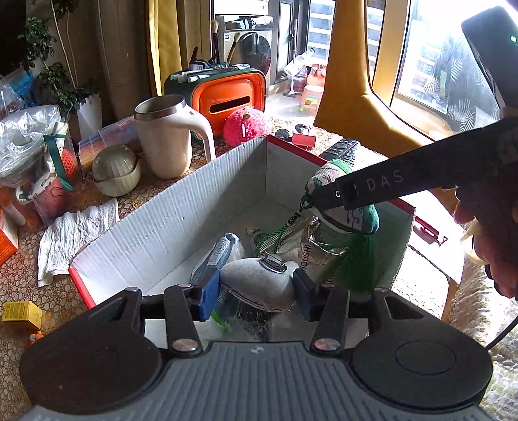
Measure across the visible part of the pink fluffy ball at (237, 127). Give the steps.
Actual size: about 8.8 cm
Opposite edges: (222, 134), (264, 117)
Apparent size = sqrt((264 - 222)^2 + (134 - 117)^2) = 45 px
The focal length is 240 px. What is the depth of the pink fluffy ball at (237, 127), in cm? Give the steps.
Depth = focal length * actual size / apparent size = 240 * 8.8 / 45 = 46.9 cm
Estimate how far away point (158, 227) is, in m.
0.238
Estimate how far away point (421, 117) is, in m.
1.769
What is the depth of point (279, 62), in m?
2.160
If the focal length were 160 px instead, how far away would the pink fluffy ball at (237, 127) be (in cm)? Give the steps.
Depth = focal length * actual size / apparent size = 160 * 8.8 / 45 = 31.3 cm
